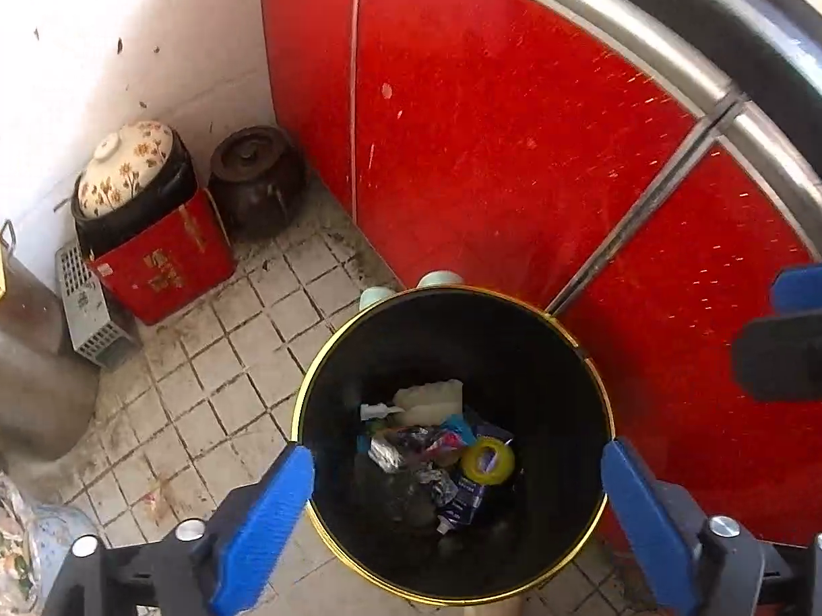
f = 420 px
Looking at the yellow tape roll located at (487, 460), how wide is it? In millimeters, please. For the yellow tape roll located at (487, 460), the width is 63 millimeters.
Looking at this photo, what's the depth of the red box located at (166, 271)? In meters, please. The distance from the camera to the red box located at (166, 271) is 0.646 meters.
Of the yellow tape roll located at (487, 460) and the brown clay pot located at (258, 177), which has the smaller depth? When the yellow tape roll located at (487, 460) and the brown clay pot located at (258, 177) are compared by distance to the camera, the closer is the yellow tape roll.
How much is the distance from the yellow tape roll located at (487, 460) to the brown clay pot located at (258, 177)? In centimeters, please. The distance of the yellow tape roll located at (487, 460) from the brown clay pot located at (258, 177) is about 65.3 centimeters.
